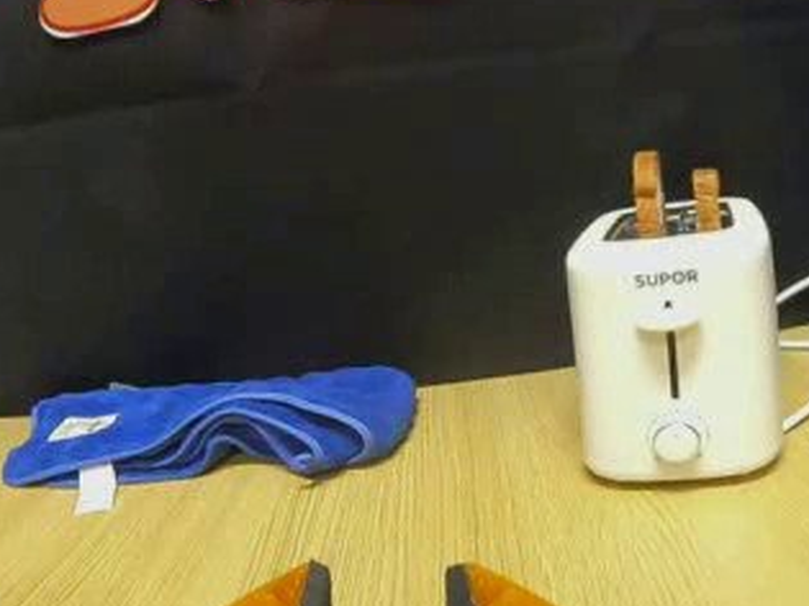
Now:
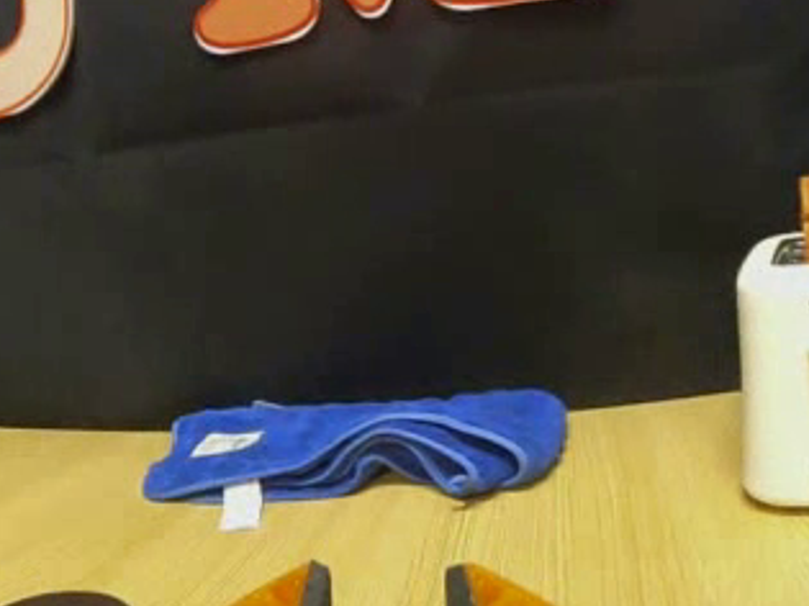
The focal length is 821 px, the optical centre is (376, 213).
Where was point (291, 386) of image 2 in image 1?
[144, 368]
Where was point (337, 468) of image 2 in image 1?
[187, 449]
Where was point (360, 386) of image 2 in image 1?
[211, 366]
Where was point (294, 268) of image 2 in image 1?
[138, 251]
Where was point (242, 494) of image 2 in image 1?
[96, 477]
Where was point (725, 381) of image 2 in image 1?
[561, 356]
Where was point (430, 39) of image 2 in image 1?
[269, 20]
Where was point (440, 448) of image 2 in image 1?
[285, 427]
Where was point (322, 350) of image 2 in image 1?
[170, 332]
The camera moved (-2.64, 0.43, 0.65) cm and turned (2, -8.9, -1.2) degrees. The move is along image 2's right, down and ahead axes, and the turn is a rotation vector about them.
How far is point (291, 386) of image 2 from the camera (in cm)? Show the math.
Match in image 1: (144, 368)
Lens distortion: too large to triangulate
Depth ≈ 73.4 cm
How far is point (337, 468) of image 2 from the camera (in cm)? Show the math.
Match in image 1: (187, 449)
Lens distortion: too large to triangulate
Depth ≈ 57.8 cm
